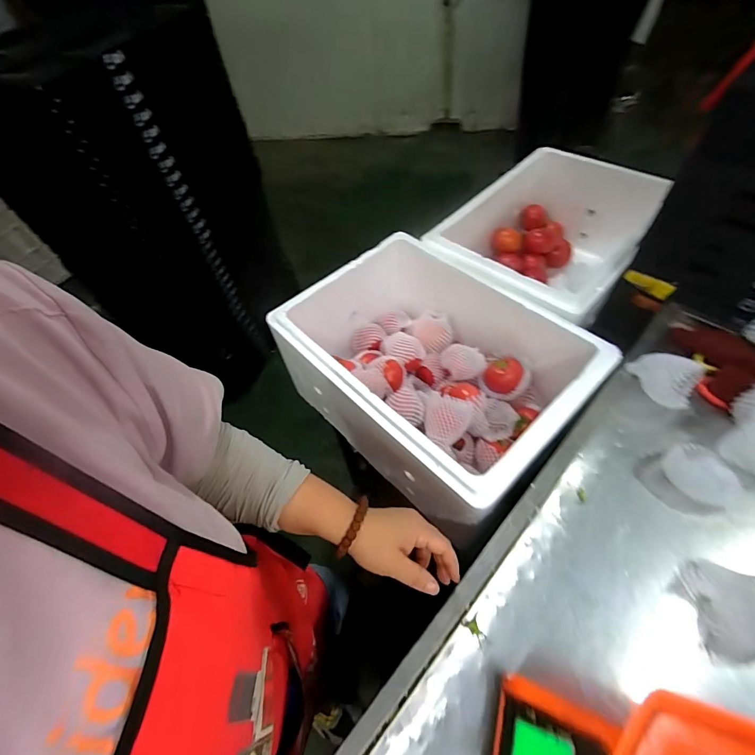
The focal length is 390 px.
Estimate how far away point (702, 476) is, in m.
0.49
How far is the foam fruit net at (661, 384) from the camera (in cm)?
57.9
